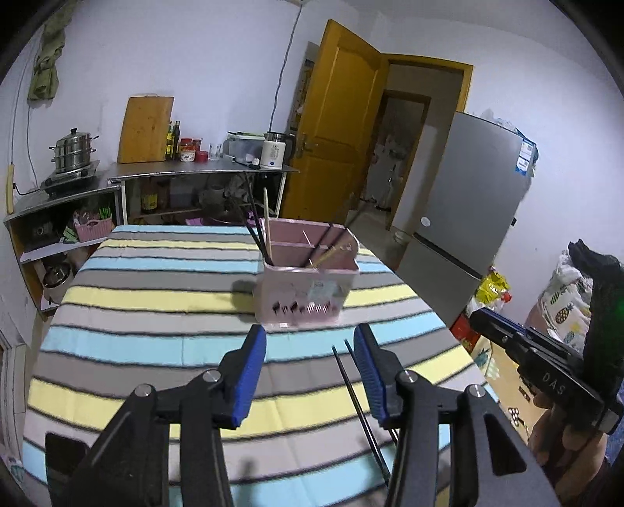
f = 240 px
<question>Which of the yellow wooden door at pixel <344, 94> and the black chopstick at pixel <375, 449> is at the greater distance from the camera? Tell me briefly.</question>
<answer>The more distant is the yellow wooden door.</answer>
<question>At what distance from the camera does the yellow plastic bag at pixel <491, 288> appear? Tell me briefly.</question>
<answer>Looks like 113.4 cm.</answer>
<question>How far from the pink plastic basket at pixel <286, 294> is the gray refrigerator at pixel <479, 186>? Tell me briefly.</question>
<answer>Close to 115.2 cm.</answer>
